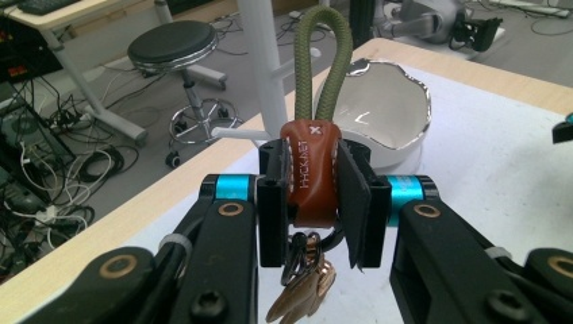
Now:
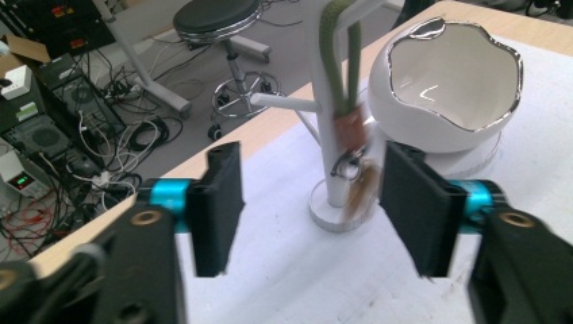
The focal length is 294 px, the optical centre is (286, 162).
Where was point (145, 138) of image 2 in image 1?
[97, 168]
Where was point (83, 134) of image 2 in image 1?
[25, 167]
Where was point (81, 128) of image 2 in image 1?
[23, 161]
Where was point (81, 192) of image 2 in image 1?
[22, 230]
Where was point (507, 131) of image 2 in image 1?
[427, 148]
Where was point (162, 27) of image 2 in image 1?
[114, 55]
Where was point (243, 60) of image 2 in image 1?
[200, 87]
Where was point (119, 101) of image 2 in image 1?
[67, 131]
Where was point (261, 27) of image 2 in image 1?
[217, 56]
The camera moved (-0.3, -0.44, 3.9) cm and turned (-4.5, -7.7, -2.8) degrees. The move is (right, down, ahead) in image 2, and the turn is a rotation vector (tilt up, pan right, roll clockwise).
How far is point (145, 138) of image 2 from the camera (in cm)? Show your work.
Match in image 1: (97, 168)
Lens distortion: small
With the camera's turn undone = (97, 168) rotated by (4.5, 7.7, 2.8) degrees = (149, 138)
Parallax in x = 149 − 145 = 4 px, too small to triangulate
Estimated depth ≈ 141.5 cm
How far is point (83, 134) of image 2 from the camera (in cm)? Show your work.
Match in image 1: (25, 167)
Lens distortion: small
With the camera's turn undone = (25, 167) rotated by (4.5, 7.7, 2.8) degrees = (88, 134)
Parallax in x = 88 − 83 = 5 px, too small to triangulate
Estimated depth ≈ 129.5 cm
